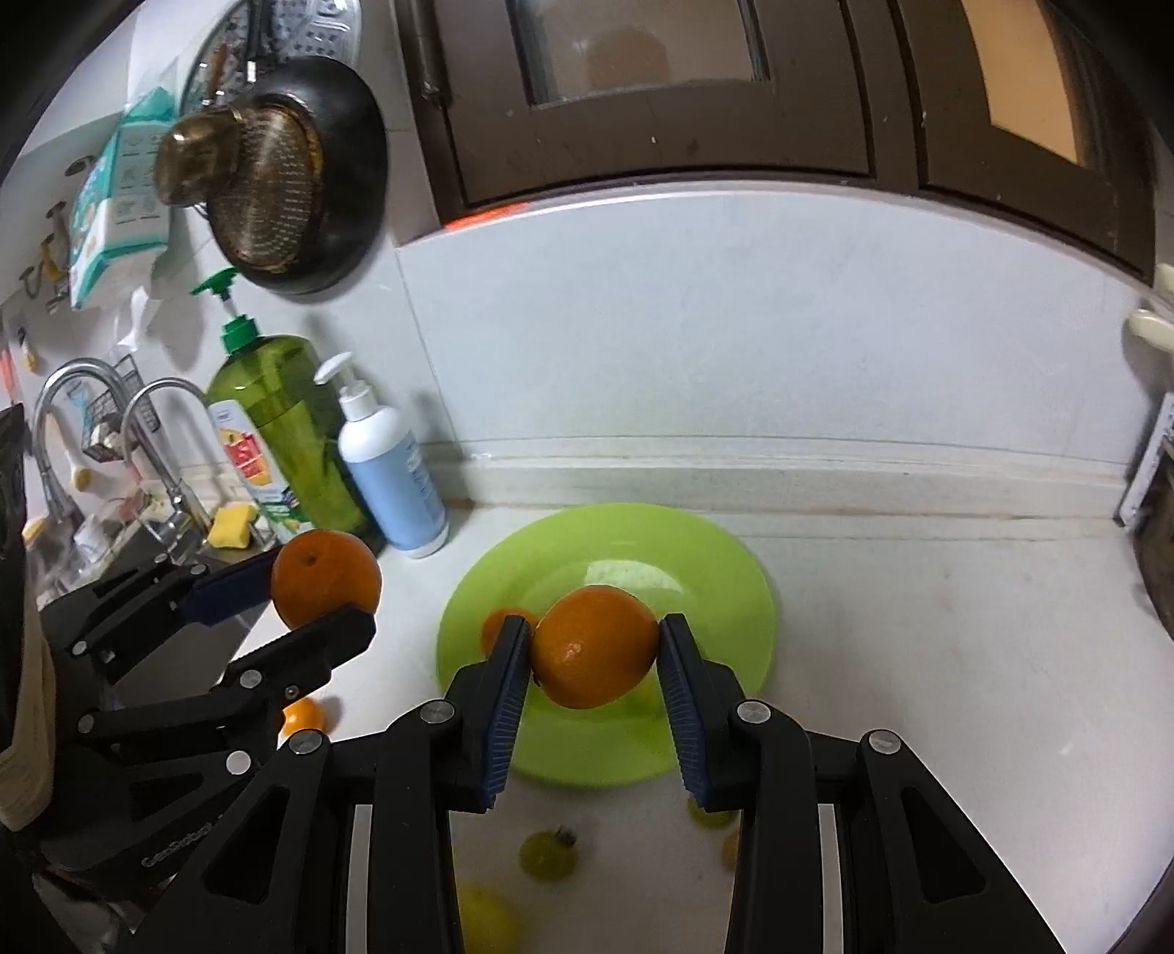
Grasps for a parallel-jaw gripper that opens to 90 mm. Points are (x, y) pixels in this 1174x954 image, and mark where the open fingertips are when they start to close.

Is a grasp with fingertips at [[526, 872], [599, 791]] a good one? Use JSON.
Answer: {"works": false, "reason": "blocked"}

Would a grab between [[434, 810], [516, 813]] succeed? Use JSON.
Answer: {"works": false, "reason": "misses"}

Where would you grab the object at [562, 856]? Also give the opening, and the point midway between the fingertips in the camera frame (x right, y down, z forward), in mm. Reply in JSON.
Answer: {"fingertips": [[506, 857], [601, 856]], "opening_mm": 50, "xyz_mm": [-21, 180, 179]}

